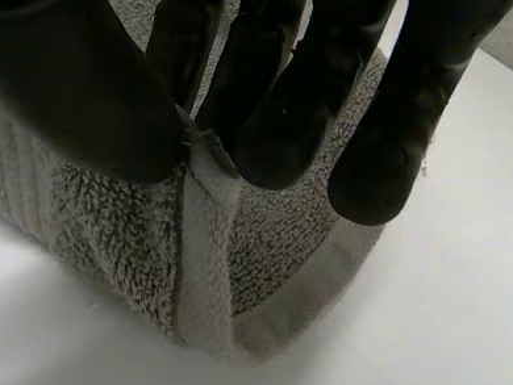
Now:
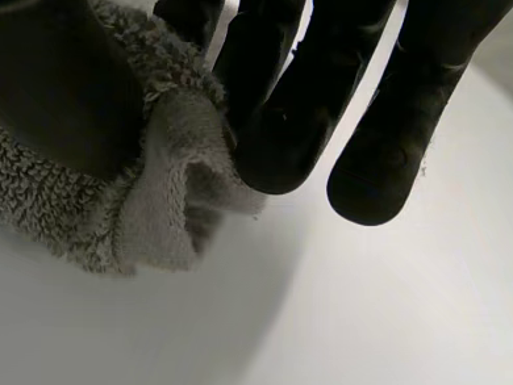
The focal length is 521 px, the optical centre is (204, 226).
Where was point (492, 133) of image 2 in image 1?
out of view
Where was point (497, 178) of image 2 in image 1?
out of view
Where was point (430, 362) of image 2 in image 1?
out of view
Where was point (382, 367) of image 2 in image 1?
out of view
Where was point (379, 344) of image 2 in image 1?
out of view
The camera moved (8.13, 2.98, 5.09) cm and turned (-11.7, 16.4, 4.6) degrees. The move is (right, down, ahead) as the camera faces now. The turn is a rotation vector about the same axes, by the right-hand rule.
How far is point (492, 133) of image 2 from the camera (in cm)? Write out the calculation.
Same point in image 1: out of view, so can't triangulate
Depth ≈ 46.3 cm
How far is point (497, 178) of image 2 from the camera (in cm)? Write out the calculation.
Same point in image 1: out of view, so can't triangulate
Depth ≈ 40.3 cm
